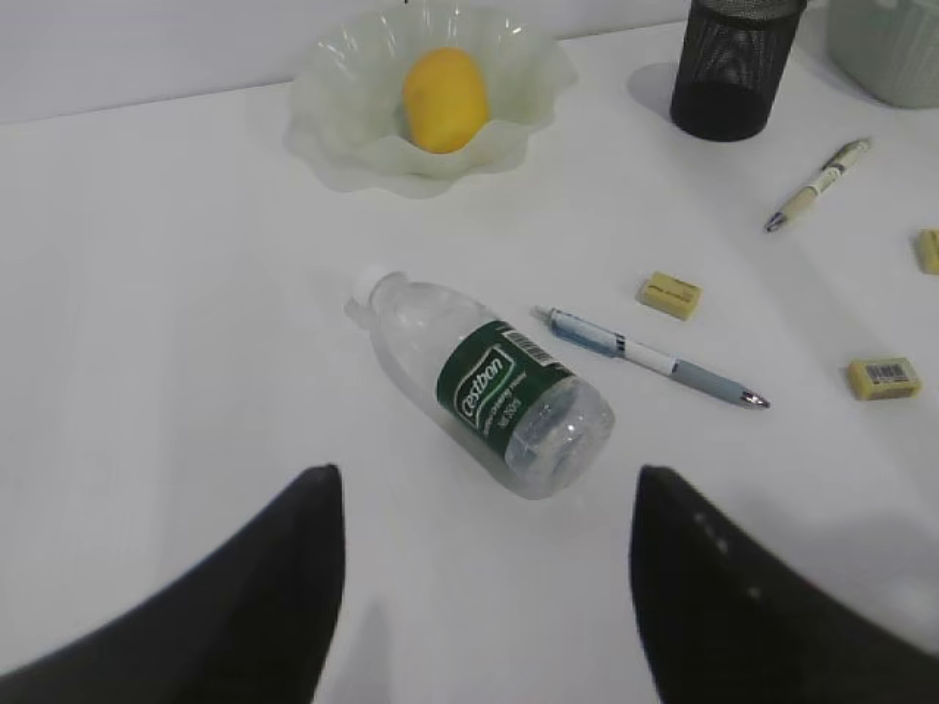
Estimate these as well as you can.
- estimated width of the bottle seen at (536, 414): 56 mm
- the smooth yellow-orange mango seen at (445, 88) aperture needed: 63 mm
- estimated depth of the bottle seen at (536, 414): 353 mm
